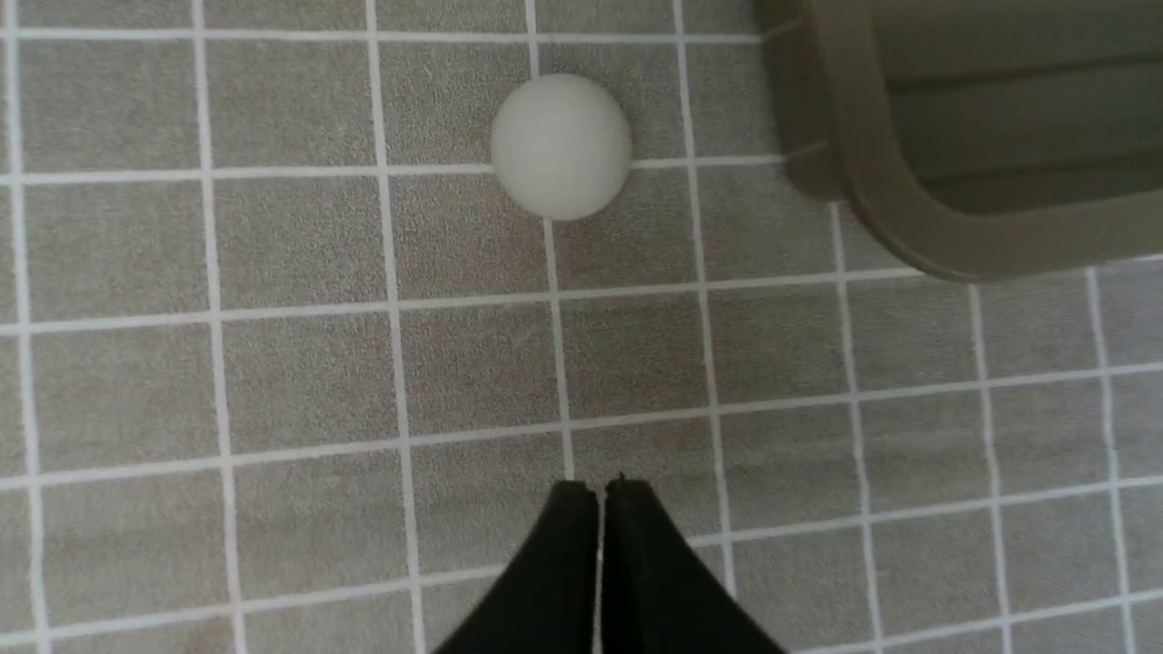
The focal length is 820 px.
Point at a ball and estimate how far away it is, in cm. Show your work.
Pixel: (559, 125)
Edges: (561, 74), (561, 220)
Apparent size = 220 − 74 = 146 px
True size ≈ 3.9 cm
Distance = focal length × true size / apparent size = 820 × 3.9 / 146 = 21.9 cm
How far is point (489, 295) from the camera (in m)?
0.24
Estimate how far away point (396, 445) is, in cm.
23.7
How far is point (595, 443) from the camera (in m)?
0.25
